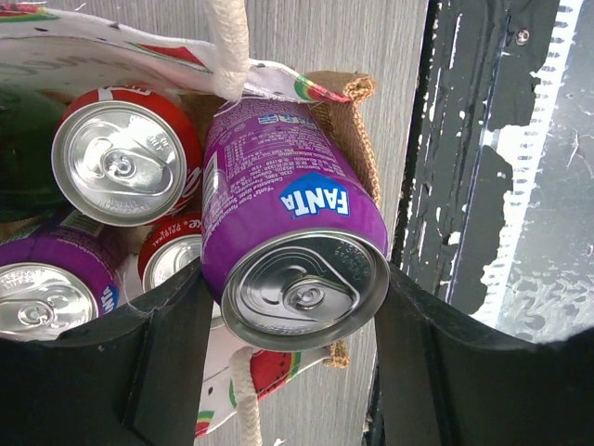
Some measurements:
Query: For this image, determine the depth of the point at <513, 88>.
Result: about 30.5 centimetres
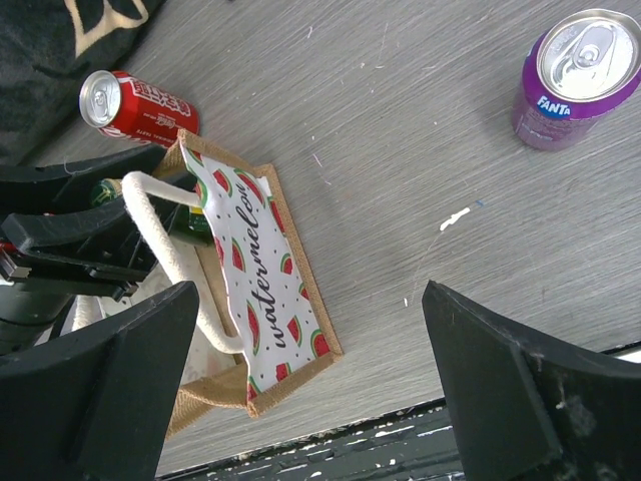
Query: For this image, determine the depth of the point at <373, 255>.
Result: about 39.4 centimetres
